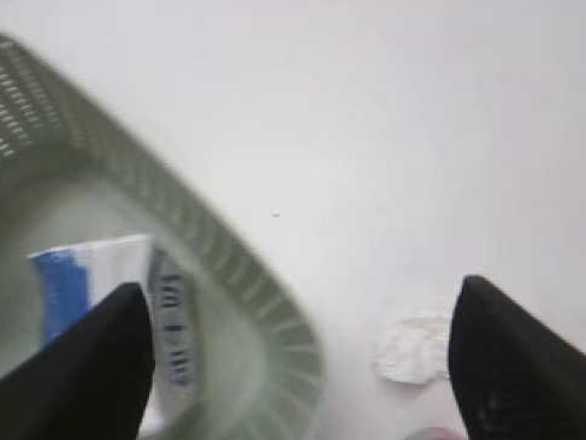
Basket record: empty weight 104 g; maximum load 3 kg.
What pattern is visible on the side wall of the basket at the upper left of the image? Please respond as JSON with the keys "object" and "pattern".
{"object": "basket", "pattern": "rows of small holes"}

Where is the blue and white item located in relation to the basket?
Inside the basket

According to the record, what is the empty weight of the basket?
104 g

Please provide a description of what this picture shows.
The picture shows a blurry view of a grey-green basket holding a blue and white item on a white surface, with a crumpled whitish object nearby and two dark gripper fingers at the lower edge.

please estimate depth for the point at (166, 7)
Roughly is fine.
39 centimeters

